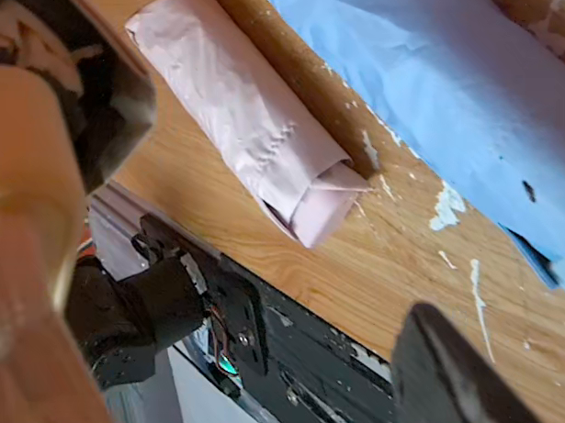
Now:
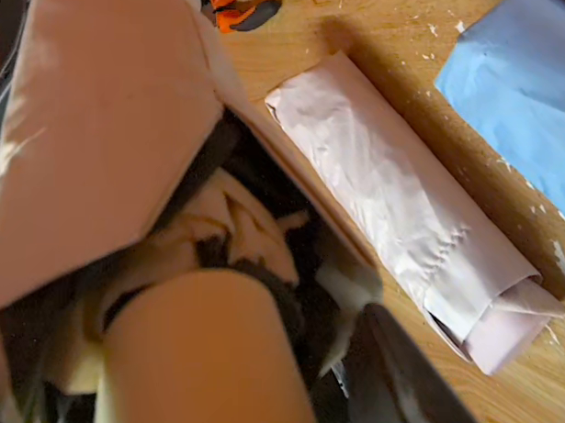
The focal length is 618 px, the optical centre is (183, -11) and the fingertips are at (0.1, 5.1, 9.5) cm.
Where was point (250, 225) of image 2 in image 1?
[40, 45]
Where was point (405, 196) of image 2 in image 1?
[245, 102]
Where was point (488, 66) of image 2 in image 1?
out of view
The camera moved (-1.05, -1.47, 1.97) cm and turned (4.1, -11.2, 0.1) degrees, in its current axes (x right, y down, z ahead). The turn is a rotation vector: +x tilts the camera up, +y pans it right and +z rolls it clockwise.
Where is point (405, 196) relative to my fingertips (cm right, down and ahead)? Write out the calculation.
In image 1: (245, 102)
Lens distortion: small, but non-square pixels can throw off triangulation
Estimated depth ≈ 33.1 cm
Right of the camera ≈ 11.9 cm
Down from the camera ≈ 10.4 cm
Offset = (right, down, depth) − fingertips = (11.9, 10.4, 33.1) − (0.1, 5.1, 9.5) = (11.8, 5.3, 23.6) cm
Between the fingers? no
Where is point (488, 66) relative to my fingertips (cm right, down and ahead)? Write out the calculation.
In image 1: out of view, so can't triangulate
Estimated depth ≈ 23.9 cm
Right of the camera ≈ 11.8 cm
Down from the camera ≈ 2.8 cm
Offset = (right, down, depth) − fingertips = (11.8, 2.8, 23.9) − (0.1, 5.1, 9.5) = (11.7, -2.3, 14.4) cm
Between the fingers? no
